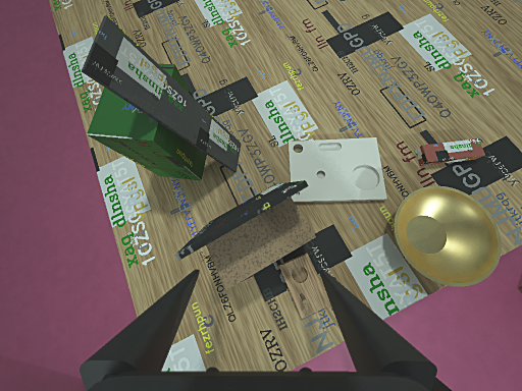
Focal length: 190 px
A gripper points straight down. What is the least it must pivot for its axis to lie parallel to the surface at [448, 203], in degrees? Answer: approximately 45 deg
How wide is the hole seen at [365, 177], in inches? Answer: approximately 1.5 in
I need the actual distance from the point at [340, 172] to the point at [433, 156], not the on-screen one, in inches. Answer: approximately 4.9 in
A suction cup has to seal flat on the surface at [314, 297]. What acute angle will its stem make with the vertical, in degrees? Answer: approximately 0 deg
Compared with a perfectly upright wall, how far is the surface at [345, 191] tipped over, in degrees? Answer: approximately 90 deg
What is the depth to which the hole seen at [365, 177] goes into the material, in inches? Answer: approximately 0.2 in
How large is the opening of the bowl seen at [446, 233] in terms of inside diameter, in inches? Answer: approximately 4.2 in
